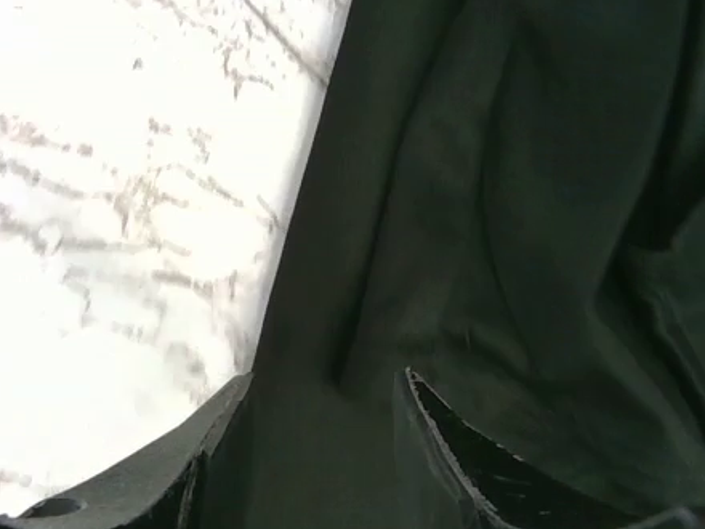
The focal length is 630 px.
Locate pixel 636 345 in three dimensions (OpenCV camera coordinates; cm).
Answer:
(8.9, 2.5, 19.7)

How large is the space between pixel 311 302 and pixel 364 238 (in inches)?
0.98

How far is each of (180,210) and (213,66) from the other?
0.04 m

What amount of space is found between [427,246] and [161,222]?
0.08 m

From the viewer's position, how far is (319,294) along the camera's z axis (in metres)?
0.19

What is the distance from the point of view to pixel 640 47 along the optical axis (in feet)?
0.63

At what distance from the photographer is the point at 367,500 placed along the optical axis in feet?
0.65

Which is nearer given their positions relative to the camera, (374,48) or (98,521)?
(98,521)

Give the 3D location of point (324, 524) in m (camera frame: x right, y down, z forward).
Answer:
(-0.009, 0.083, 0.195)

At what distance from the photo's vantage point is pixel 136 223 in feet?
0.58

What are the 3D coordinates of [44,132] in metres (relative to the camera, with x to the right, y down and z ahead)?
(-0.083, -0.035, 0.167)

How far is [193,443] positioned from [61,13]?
0.13 m

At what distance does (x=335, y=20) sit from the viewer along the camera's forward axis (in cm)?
18.6

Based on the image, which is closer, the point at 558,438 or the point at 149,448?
the point at 149,448

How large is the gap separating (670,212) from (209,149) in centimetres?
14.3

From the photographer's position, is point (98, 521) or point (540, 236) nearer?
point (98, 521)

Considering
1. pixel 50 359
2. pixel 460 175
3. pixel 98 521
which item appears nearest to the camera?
pixel 98 521

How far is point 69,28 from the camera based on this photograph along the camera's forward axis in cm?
16.7

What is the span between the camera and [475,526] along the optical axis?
0.219ft

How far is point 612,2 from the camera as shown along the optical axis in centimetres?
19.5

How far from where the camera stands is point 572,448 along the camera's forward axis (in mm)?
207

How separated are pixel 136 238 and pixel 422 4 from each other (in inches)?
4.18

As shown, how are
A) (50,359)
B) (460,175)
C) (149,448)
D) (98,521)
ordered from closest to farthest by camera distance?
(98,521) < (149,448) < (50,359) < (460,175)
